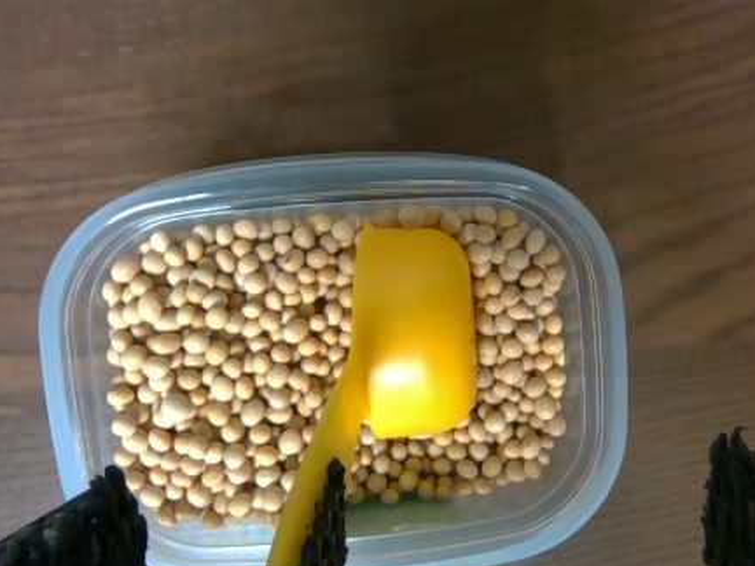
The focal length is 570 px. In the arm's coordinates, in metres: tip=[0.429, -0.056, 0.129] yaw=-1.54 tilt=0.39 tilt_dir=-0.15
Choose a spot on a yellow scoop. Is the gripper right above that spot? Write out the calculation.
Yellow scoop: pixel (406, 381)
Going straight down, the gripper lands at: (391, 427)
Gap right in the picture: about 0.004 m
Gap up in the picture: about 0.013 m
Picture right, in the arm's axes = (cos(yaw), sin(yaw)) = (cos(-1.54), sin(-1.54)) = (0.031, -1.000)
Picture up, in the arm's axes = (-sin(yaw), cos(yaw)) = (1.000, 0.031)
Move = gap right * picture right + gap up * picture up = 0.004 * (0.031, -1.000) + 0.013 * (1.000, 0.031) = (0.013, -0.004) m
New position = tip + move = (0.429, -0.056) + (0.013, -0.004) = (0.442, -0.060) m
Distance to move = sqrt(0.013^2 + (-0.004)^2) = 0.014 m
Lined up (within 0.02 m)? 0.014 < 0.02, so yes
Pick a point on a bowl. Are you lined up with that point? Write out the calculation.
Bowl: pixel (418, 540)
Going straight down, the gripper lands at: (391, 427)
Gap right in the picture: about 0.009 m
Gap up in the picture: about -0.036 m
Picture right, in the arm's axes = (cos(yaw), sin(yaw)) = (cos(-1.54), sin(-1.54)) = (0.031, -1.000)
Picture up, in the arm's axes = (-sin(yaw), cos(yaw)) = (1.000, 0.031)
Move = gap right * picture right + gap up * picture up = 0.009 * (0.031, -1.000) + (-0.036) * (1.000, 0.031) = (-0.036, -0.010) m
New position = tip + move = (0.429, -0.056) + (-0.036, -0.010) = (0.393, -0.066) m
Distance to move = sqrt((-0.036)^2 + (-0.010)^2) = 0.037 m
Lined up (within 0.02 m)? 0.037 >= 0.02, so no
